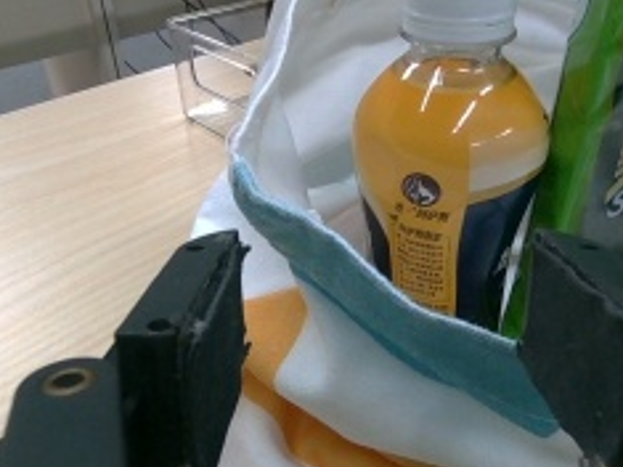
Query: Is the spot at (383, 388) located more distant from the camera compared to the spot at (375, 290)? Return a boolean.
Result: True
Query: what depth is the spot at (78, 293) at
[centimetres] Tell me briefly.
Result: 30.3 centimeters, roughly.
Query: how much further is the spot at (155, 253) than the spot at (592, 322) from the cam
[centimetres] Tell me briefly.
Result: Something like 25.1 centimeters.
Query: What distance is the spot at (409, 133) from the camera at? [centimetres] Tell me briefly.
Result: The spot at (409, 133) sits about 15.9 centimeters away.
